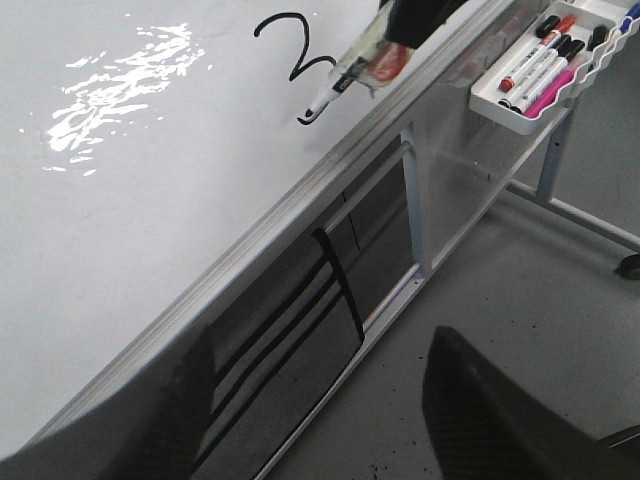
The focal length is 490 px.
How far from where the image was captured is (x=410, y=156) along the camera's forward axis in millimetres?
533

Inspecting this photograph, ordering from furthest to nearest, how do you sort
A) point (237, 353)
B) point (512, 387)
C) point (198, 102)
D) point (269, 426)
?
point (269, 426)
point (237, 353)
point (198, 102)
point (512, 387)

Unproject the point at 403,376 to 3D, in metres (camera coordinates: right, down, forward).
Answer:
(0.185, 0.349, 1.103)

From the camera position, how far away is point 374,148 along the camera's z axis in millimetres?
410

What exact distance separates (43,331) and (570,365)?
1.060 meters

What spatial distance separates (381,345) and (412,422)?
0.586 ft

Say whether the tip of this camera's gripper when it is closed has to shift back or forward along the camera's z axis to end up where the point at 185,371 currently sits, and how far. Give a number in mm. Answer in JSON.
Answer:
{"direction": "back", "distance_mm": 27}

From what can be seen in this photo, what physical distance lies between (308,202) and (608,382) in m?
0.954

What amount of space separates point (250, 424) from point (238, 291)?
0.245 metres

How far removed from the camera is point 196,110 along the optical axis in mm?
322

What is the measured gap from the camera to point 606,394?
3.308 feet

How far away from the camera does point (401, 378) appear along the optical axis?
1.101 meters

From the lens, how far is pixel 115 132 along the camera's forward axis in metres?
0.302

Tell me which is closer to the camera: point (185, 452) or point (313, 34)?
point (185, 452)

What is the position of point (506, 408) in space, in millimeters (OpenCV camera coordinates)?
(30, 30, 79)

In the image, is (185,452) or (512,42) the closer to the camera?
(185,452)

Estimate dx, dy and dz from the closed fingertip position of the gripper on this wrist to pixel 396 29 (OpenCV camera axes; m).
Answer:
(0.040, -0.133, 0.143)

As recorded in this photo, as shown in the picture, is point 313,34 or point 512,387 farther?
point 313,34

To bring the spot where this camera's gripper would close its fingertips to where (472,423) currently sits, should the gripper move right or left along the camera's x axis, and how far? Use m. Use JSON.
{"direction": "right", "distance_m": 0.027}

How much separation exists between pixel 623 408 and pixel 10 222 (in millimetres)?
1112

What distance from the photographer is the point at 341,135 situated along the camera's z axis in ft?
1.235

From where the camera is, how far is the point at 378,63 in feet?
0.929

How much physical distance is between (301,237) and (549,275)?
3.032ft

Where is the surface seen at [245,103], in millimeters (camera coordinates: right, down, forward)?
(-51, -80, 337)

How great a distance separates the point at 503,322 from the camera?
113.6cm

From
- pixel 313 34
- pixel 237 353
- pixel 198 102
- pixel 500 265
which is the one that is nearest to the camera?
pixel 198 102

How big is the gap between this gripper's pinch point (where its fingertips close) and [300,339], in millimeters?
424
